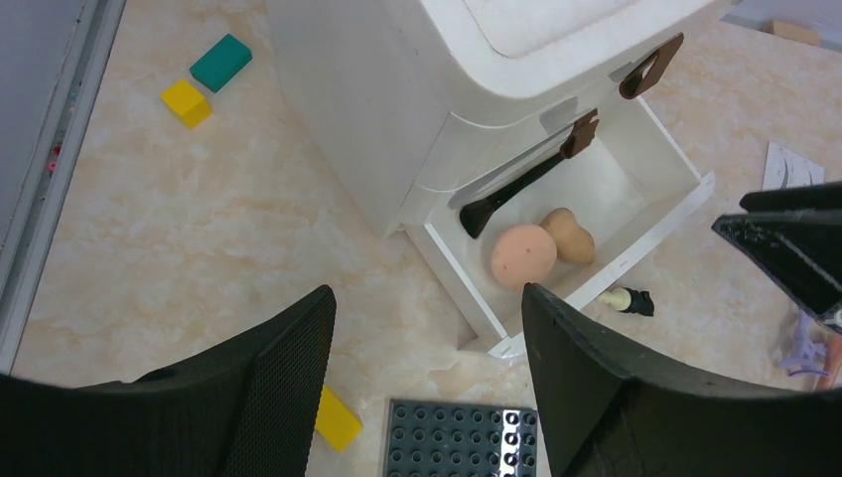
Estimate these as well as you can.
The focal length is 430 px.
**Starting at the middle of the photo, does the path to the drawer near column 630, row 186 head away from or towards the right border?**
Towards

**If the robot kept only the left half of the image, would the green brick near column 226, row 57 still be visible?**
Yes

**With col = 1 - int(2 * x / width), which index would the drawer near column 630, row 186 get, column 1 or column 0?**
Column 0

